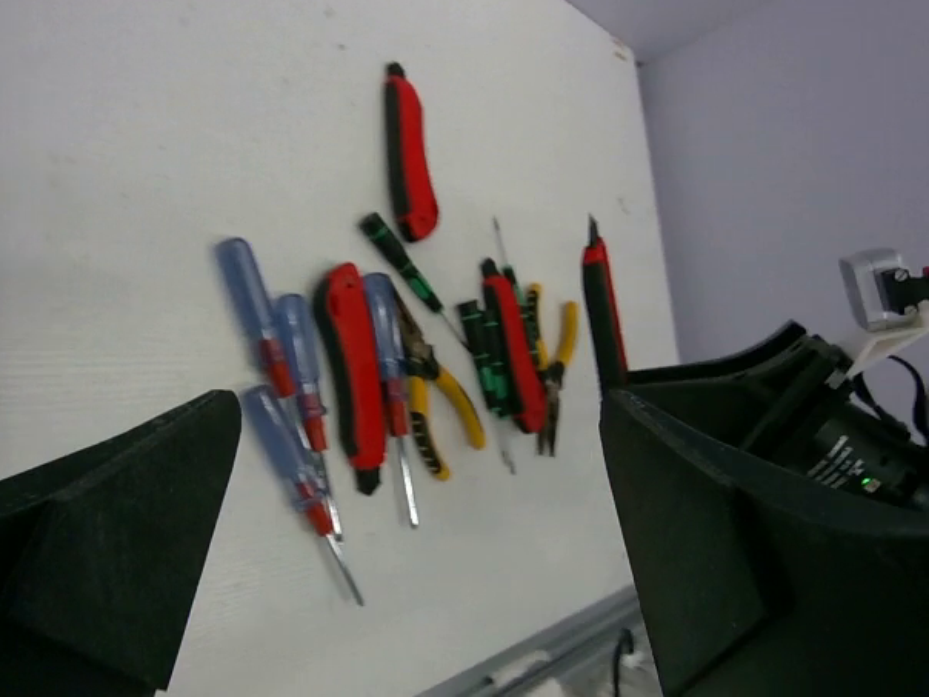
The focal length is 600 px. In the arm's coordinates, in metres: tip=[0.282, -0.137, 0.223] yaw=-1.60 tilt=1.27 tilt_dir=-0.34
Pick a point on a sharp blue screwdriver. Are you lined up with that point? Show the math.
Sharp blue screwdriver: pixel (291, 311)
Going straight down, the gripper lands at: (121, 448)
Error right in the picture: about 0.085 m
Error up in the picture: about 0.089 m
Picture right, in the arm's axes = (cos(yaw), sin(yaw)) = (cos(-1.60), sin(-1.60)) = (-0.029, -1.000)
Picture up, in the arm's axes = (-sin(yaw), cos(yaw)) = (1.000, -0.029)
Move = error right * picture right + error up * picture up = 0.085 * (-0.029, -1.000) + 0.089 * (1.000, -0.029) = (0.087, -0.088) m
Goal = tip + move = (0.282, -0.137) + (0.087, -0.088) = (0.369, -0.225) m
Distance to move = sqrt(0.087^2 + (-0.088)^2) = 0.124 m
Lined up (within 0.02 m)? 0.124 >= 0.02, so no
